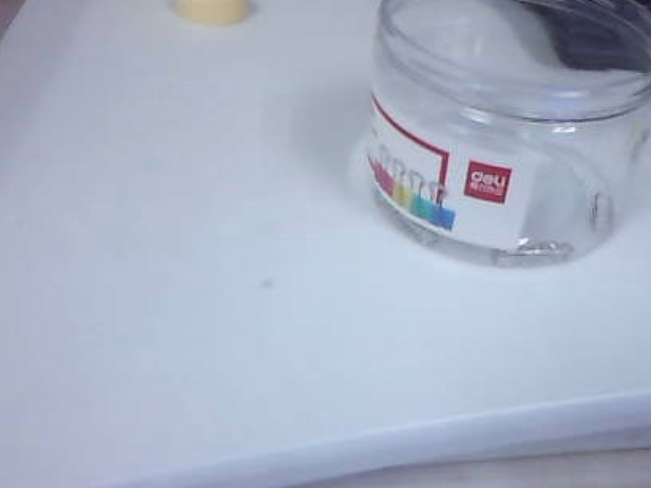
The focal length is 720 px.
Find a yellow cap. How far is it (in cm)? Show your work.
Pixel: (207, 0)
Edge pixels: (175, 0), (245, 0)
Span in the image = 245 - 175 = 70 px
Actual span ≈ 3.3 cm
Distance from the camera = focal length * actual span / span in the image = 720 * 3.3 / 70 = 33.9 cm
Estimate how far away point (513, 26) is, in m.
0.28
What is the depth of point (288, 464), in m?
0.19
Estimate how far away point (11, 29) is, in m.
0.33
